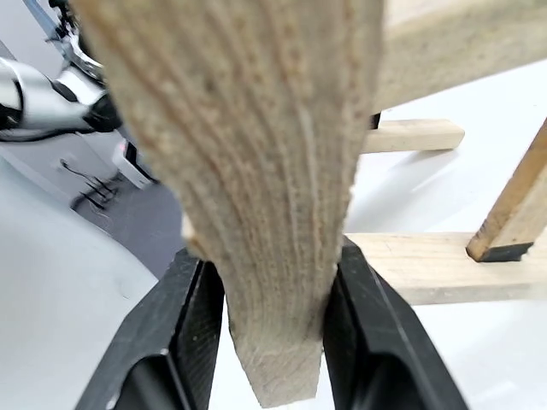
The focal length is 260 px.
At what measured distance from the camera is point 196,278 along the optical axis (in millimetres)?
64

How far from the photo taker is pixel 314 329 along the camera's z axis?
0.249ft

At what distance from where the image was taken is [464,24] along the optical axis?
5.5cm

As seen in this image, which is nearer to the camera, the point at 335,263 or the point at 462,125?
the point at 335,263

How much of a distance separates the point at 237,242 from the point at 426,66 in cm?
6.0

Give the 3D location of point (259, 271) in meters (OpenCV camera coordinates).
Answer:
(-0.003, 0.012, 0.061)

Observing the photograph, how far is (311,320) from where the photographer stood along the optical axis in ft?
0.239

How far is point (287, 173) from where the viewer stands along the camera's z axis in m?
0.051

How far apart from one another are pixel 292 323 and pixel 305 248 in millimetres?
28

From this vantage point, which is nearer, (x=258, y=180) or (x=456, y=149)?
(x=258, y=180)

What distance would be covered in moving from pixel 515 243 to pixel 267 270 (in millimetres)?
97

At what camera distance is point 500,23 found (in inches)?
2.22

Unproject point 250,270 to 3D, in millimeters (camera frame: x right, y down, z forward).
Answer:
(-5, 12, 61)

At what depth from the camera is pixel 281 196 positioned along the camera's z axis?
0.172 feet

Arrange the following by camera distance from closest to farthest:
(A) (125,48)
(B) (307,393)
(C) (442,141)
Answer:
1. (A) (125,48)
2. (B) (307,393)
3. (C) (442,141)

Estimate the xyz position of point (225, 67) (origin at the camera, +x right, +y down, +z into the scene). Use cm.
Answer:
(-0.7, -2.4, 4.0)

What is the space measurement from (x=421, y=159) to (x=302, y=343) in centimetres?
27.7

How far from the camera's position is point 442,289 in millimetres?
96

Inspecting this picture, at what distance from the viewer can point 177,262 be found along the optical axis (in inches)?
2.72

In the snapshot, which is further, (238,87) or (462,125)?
(462,125)

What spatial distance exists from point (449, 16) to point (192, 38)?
2.11 inches

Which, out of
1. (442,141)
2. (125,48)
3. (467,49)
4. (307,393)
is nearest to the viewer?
(125,48)
